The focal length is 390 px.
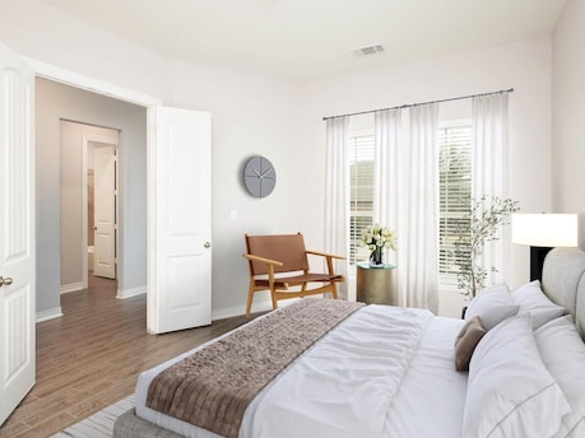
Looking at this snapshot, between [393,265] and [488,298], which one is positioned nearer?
[488,298]

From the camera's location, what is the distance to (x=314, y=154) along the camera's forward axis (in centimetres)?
488

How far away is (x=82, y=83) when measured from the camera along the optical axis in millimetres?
3088

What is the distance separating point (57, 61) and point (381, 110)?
3185 mm

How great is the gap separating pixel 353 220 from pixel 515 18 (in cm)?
251

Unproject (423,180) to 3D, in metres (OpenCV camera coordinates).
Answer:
(1.38, -0.42, 4.12)

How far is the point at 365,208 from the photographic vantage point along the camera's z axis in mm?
4633

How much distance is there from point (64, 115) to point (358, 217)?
3.70 meters

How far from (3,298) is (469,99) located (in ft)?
13.9

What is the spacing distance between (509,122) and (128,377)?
156 inches

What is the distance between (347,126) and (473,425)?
382 centimetres

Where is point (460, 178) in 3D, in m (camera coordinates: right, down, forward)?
(1.74, -0.42, 4.05)

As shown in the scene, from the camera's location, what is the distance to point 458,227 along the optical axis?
4067mm

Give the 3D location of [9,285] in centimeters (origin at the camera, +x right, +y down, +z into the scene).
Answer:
(-169, 40, 226)

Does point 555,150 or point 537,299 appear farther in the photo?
point 555,150

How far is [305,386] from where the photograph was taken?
1563mm

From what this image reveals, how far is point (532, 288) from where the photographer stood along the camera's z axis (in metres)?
2.38

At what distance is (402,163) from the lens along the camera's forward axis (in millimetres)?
4261

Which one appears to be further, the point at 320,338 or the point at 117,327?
the point at 117,327

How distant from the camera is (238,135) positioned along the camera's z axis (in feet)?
14.8

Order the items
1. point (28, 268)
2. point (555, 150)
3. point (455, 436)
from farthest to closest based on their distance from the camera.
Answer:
point (555, 150), point (28, 268), point (455, 436)

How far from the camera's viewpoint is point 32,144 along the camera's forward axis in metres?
2.58

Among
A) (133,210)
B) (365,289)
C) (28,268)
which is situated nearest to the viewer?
(28,268)
